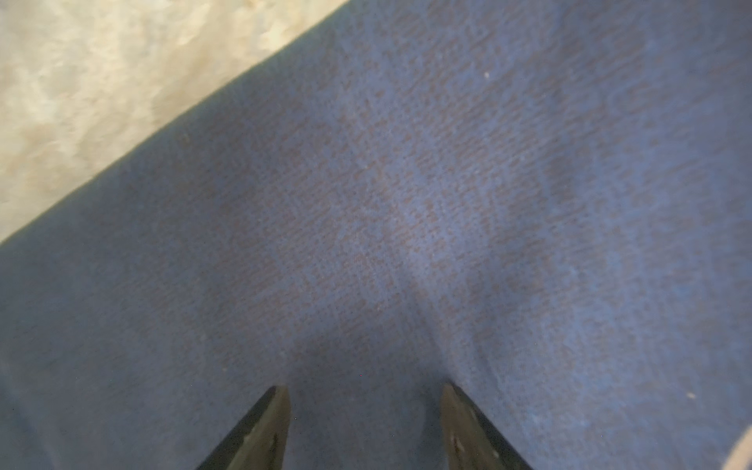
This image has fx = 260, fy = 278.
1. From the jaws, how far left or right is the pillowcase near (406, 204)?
12 millimeters right.
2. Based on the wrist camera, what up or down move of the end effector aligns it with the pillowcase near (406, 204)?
59 millimeters up.
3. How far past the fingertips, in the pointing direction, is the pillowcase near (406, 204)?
21 millimeters.
